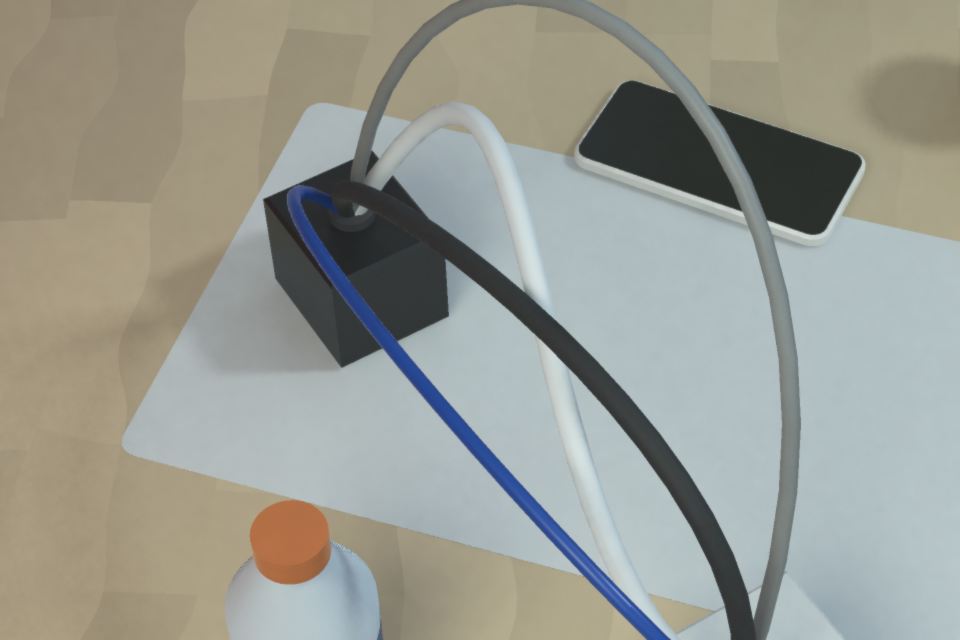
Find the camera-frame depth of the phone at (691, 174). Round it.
around 43 inches

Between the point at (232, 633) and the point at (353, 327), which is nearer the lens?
the point at (232, 633)

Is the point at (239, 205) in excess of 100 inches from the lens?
no

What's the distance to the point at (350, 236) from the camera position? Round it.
around 40 inches

